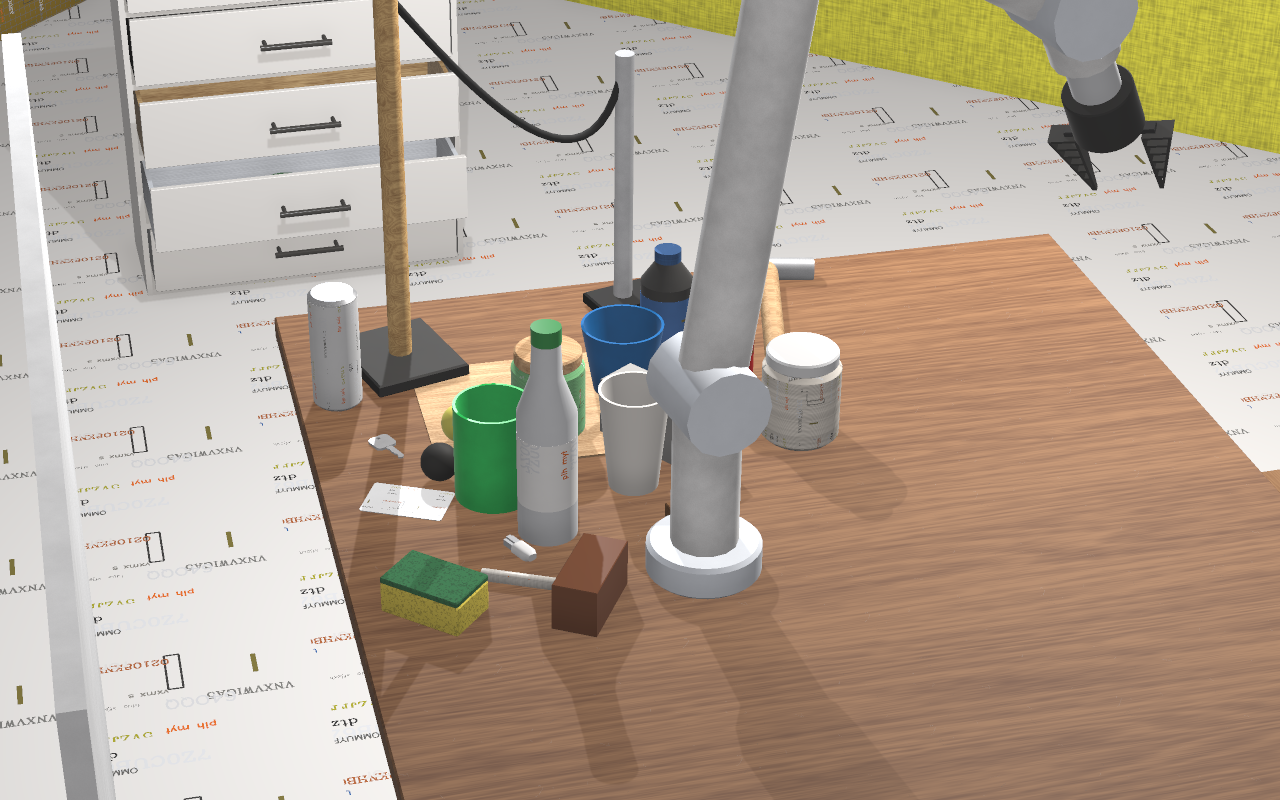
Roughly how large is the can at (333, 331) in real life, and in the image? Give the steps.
Real size ≈ 14.1 cm
Opposite edges: (331, 282), (338, 411)
Apparent size = √((338 - 331)² + (411 - 282)²) = 129 px
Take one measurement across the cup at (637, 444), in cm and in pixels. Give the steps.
Real size ≈ 12.6 cm
Opposite edges: (629, 371), (643, 494)
Apparent size = √((643 - 629)² + (494 - 371)²) = 124 px
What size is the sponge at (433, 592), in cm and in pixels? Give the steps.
Real size ≈ 10.2 cm
Opposite edges: (382, 575), (485, 610)
Apparent size = √((485 - 382)² + (610 - 575)²) = 109 px
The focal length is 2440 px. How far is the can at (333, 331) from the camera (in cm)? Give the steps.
Depth = focal length · real size / apparent size = 2440 · 14.1 / 129 = 266.7 cm
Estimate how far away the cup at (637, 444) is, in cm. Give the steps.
Depth = focal length · real size / apparent size = 2440 · 12.6 / 124 = 247.9 cm
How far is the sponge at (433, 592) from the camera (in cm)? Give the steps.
Depth = focal length · real size / apparent size = 2440 · 10.2 / 109 = 228.3 cm
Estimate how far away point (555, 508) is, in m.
2.391
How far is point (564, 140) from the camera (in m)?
2.694
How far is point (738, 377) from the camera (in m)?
2.229
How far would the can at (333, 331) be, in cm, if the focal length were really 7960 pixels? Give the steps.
Depth = focal length · real size / apparent size = 7960 · 14.1 / 129 = 870.0 cm
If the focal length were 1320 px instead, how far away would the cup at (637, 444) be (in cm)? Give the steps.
Depth = focal length · real size / apparent size = 1320 · 12.6 / 124 = 134.1 cm
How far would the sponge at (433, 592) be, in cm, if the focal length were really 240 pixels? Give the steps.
Depth = focal length · real size / apparent size = 240 · 10.2 / 109 = 22.5 cm
